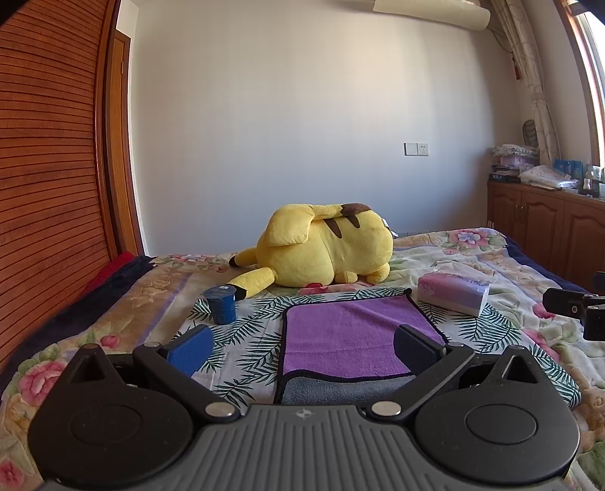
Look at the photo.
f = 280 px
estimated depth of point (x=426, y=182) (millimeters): 1668
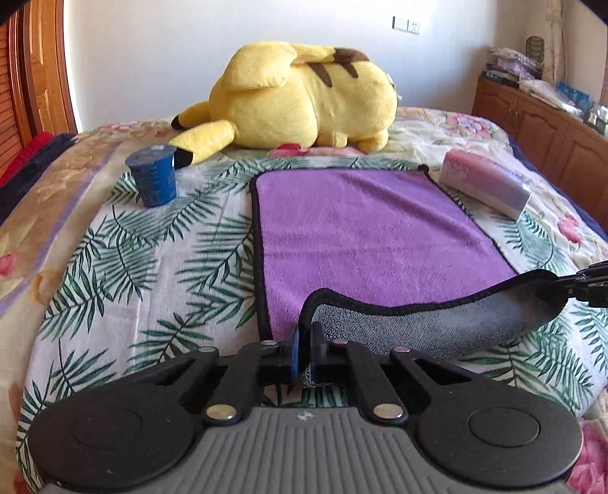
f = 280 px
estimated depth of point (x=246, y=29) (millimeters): 1017
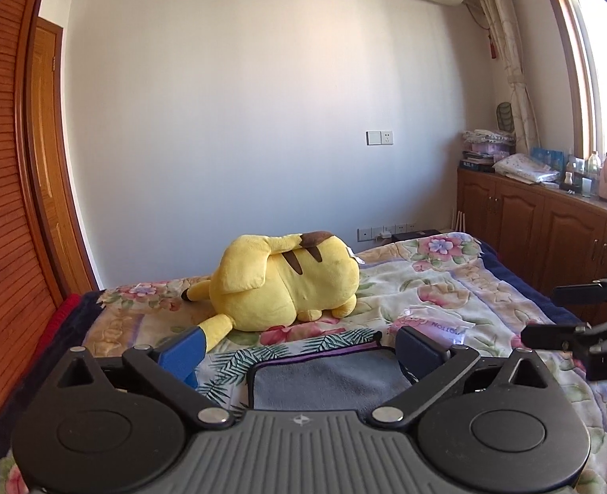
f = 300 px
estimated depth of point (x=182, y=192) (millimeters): 1545
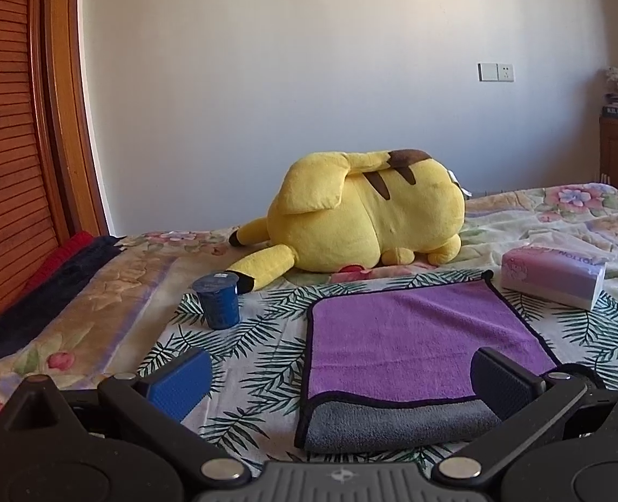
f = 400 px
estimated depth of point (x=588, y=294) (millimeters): 448
